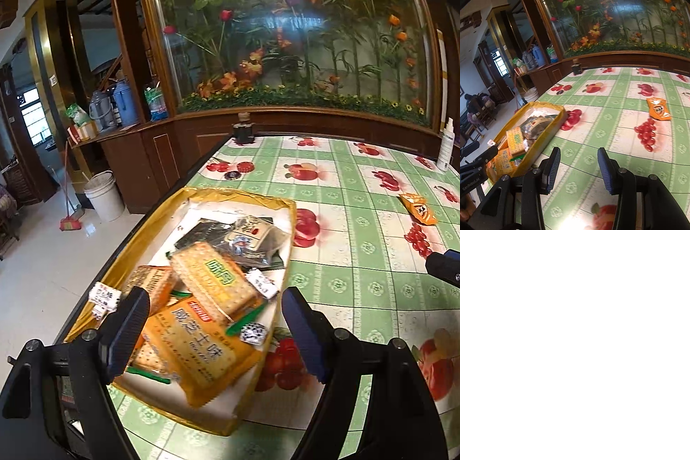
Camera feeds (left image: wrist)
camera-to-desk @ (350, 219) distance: 31 centimetres
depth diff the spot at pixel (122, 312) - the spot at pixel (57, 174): -264 centimetres
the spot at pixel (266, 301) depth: 20 centimetres
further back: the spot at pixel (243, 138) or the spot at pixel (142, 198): the spot at pixel (142, 198)
